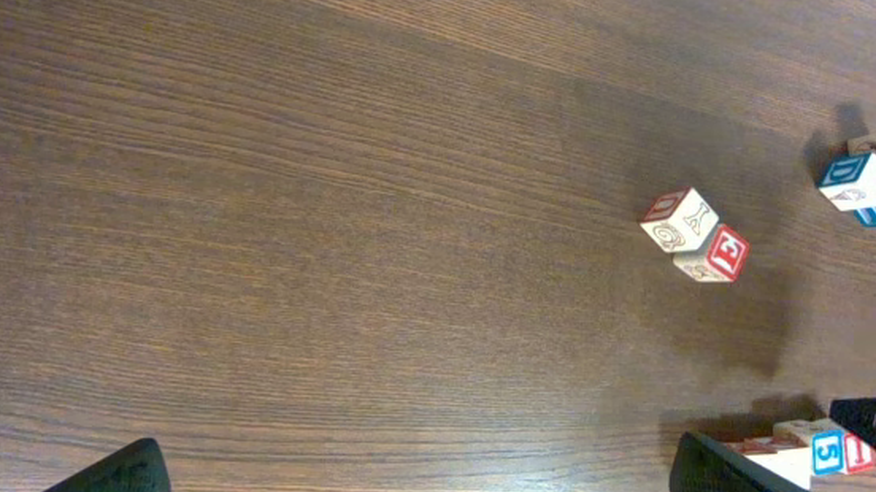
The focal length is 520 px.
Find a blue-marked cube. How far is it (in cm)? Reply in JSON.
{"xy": [857, 180], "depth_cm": 38.3}
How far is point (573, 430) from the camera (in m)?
0.347
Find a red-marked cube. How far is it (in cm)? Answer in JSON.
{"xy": [713, 264], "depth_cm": 34.4}
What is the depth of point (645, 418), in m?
0.363
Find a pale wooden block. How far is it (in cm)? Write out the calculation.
Position in the image: (681, 218)
Endpoints: (658, 198), (701, 242)
Apparent span = √((701 - 658)² + (242 - 198)²) = 62 px
Actual span ≈ 4.2 cm
Depth = focal length × actual span / apparent span = 520 × 4.2 / 62 = 35.2 cm
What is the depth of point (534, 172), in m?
0.339
